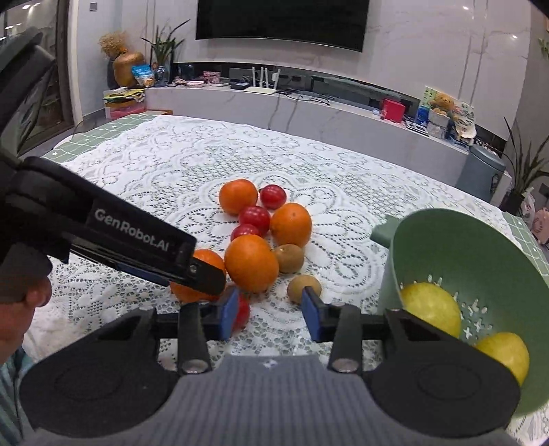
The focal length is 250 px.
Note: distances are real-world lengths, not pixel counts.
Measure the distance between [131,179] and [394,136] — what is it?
144.6 cm

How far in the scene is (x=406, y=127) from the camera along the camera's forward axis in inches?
51.11

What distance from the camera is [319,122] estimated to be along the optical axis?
1.454m

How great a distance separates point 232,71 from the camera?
1680 mm

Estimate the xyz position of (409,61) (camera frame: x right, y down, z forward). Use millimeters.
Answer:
(890, -1085, 1198)

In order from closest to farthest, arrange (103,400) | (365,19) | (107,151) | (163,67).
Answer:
1. (103,400)
2. (107,151)
3. (365,19)
4. (163,67)

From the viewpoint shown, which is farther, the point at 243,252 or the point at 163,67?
the point at 163,67

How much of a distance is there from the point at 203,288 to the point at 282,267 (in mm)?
96

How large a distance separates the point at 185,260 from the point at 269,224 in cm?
16.4

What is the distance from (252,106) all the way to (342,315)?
1.679 meters

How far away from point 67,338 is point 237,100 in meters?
1.693

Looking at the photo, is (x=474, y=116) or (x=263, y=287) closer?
(x=263, y=287)

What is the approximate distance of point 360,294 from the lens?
223 mm

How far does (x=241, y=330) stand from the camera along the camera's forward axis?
0.617ft

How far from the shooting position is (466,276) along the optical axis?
214 mm

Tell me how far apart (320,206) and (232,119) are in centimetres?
153.8

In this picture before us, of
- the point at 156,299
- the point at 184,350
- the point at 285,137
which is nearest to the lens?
the point at 184,350

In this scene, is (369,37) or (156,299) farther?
(369,37)

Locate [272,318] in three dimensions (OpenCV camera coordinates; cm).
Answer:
(0.2, 7.0, 19.9)

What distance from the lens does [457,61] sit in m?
1.040

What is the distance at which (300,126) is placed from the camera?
4.953ft

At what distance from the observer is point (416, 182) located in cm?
43.7

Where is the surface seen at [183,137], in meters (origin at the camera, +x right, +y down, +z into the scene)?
(-0.183, -0.197, 0.495)
